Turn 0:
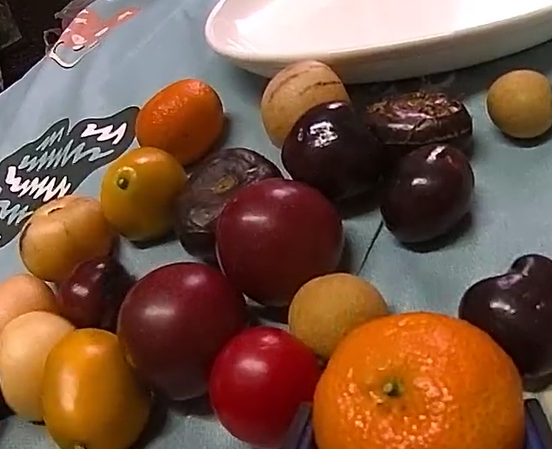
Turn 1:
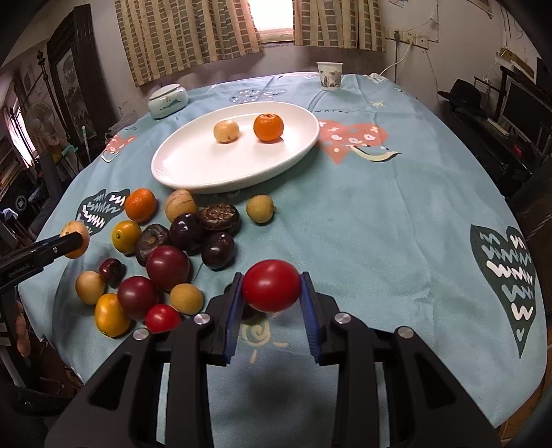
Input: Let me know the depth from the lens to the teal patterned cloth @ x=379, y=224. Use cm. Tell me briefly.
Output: The teal patterned cloth @ x=379, y=224 sits about 18.8 centimeters away.
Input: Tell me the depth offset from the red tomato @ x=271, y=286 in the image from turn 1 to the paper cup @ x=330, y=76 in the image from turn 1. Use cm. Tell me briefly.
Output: Around 34.5 centimeters deeper.
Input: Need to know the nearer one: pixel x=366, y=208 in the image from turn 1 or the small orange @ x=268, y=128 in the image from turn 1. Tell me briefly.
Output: I'd say pixel x=366, y=208 in the image from turn 1.
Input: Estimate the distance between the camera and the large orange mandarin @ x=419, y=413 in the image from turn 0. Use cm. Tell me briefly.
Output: 8.9 centimeters.
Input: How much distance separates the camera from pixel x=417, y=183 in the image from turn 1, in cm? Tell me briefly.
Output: 21.2 centimeters, roughly.
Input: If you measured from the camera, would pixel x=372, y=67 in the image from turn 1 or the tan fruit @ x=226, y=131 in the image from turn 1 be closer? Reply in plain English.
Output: The tan fruit @ x=226, y=131 in the image from turn 1, by the look of it.
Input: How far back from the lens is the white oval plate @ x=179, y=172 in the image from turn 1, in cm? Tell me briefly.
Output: Estimated at 28.6 centimeters.
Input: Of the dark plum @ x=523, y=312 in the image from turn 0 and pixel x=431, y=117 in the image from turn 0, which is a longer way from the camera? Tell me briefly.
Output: Pixel x=431, y=117 in the image from turn 0, I'd say.
